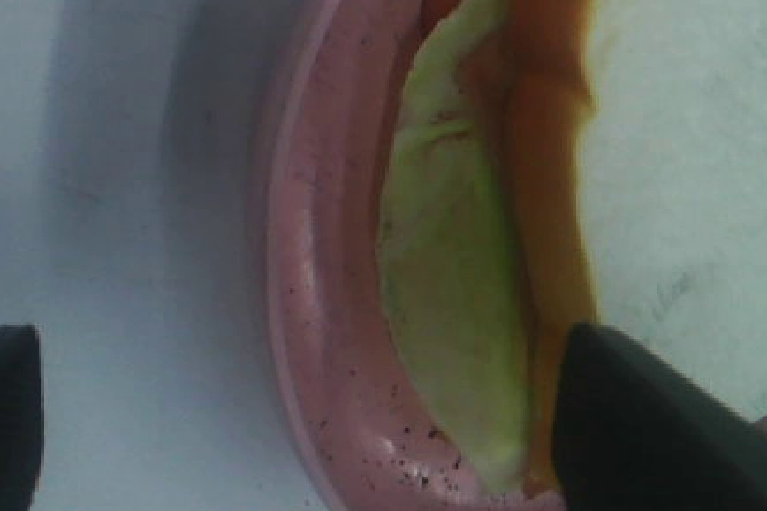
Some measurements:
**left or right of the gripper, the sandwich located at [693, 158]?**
right

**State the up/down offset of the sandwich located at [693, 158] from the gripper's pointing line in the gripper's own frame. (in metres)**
0.004 meters up in the wrist view.

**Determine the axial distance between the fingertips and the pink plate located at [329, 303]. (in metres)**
Still 0.080 meters.

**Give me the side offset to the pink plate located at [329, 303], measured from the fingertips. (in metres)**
About 0.007 meters to the right, I think.

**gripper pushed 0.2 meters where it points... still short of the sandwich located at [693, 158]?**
No.

